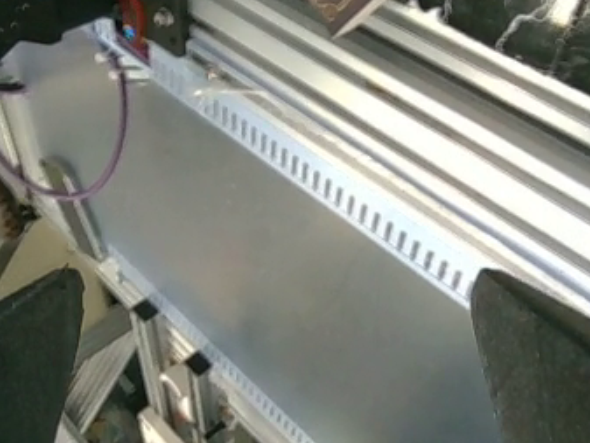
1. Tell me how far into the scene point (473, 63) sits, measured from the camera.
~34.3 cm
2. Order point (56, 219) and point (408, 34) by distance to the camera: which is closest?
Point (408, 34)
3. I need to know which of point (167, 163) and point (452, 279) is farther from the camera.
Point (167, 163)
